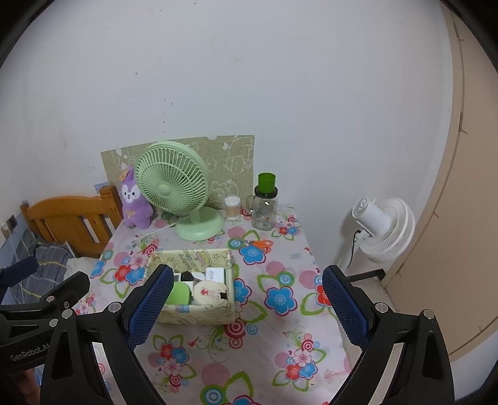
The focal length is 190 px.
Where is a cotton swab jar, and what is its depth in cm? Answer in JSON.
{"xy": [232, 208], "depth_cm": 66.1}
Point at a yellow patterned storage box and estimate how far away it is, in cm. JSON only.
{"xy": [199, 315], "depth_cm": 33.0}
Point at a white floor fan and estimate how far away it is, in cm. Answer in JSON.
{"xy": [386, 227], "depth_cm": 61.4}
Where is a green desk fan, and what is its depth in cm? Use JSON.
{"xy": [174, 184], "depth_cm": 43.6}
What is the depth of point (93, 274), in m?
0.450
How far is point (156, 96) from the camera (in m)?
0.487
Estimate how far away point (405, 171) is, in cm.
70.6
